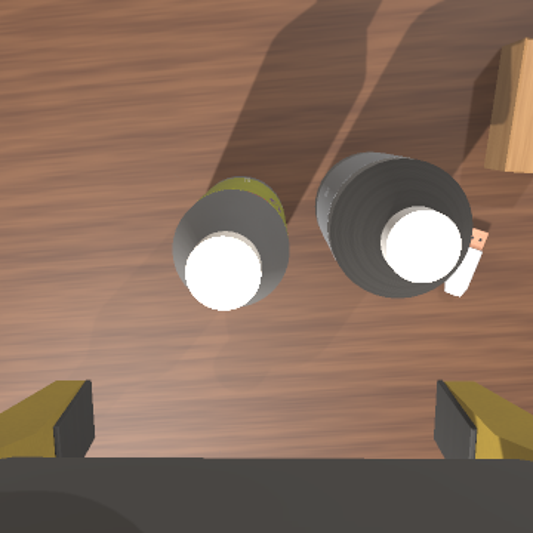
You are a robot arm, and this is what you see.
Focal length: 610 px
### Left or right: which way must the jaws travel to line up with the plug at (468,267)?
right

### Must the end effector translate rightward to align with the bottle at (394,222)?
yes

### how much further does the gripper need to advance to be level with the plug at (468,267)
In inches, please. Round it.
10 in

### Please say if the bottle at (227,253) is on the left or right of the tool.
left

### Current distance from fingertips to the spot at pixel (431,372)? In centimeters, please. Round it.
29 cm

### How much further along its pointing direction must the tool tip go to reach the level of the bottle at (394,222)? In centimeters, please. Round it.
11 cm

